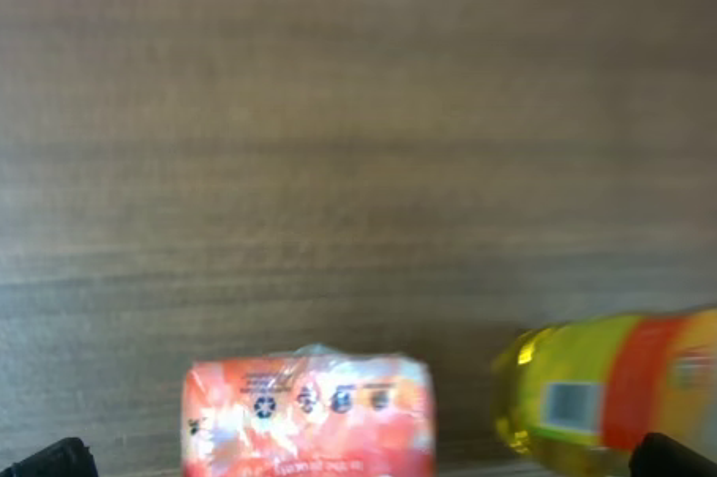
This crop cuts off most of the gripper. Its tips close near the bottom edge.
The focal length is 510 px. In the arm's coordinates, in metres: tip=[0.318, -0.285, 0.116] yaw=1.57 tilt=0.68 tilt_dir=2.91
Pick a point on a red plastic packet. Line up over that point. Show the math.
Red plastic packet: at (308, 425)
Going straight down, the gripper lands at: (348, 458)
Gap right in the image ≈ -0.008 m
Gap up in the image ≈ 0.007 m
Image right, in the arm's axes = (cos(yaw), sin(yaw)) = (cos(1.57), sin(1.57)) = (0.001, 1.000)
Image up, in the arm's axes = (-sin(yaw), cos(yaw)) = (-1.000, 0.001)
Move = gap right * image right + gap up * image up = -0.008 * (0.001, 1.000) + 0.007 * (-1.000, 0.001) = (-0.007, -0.008) m
Target = tip + move = (0.318, -0.285) + (-0.007, -0.008) = (0.311, -0.293) m
Distance to move = sqrt((-0.007)^2 + (-0.008)^2) = 0.011 m
Lined up before moving (within 0.02 m)? 0.011 < 0.02, so yes
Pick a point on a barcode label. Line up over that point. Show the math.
Barcode label: at (572, 397)
Going straight down, the gripper lands at: (348, 458)
Gap right in the image ≈ 0.085 m
Gap up in the image ≈ 0.013 m
Image right, in the arm's axes = (cos(yaw), sin(yaw)) = (cos(1.57), sin(1.57)) = (0.001, 1.000)
Image up, in the arm's axes = (-sin(yaw), cos(yaw)) = (-1.000, 0.001)
Move = gap right * image right + gap up * image up = 0.085 * (0.001, 1.000) + 0.013 * (-1.000, 0.001) = (-0.013, 0.085) m
Target = tip + move = (0.318, -0.285) + (-0.013, 0.085) = (0.305, -0.200) m
Distance to move = sqrt((-0.013)^2 + 0.085^2) = 0.086 m
Lined up before moving (within 0.02 m)? 0.086 >= 0.02, so no
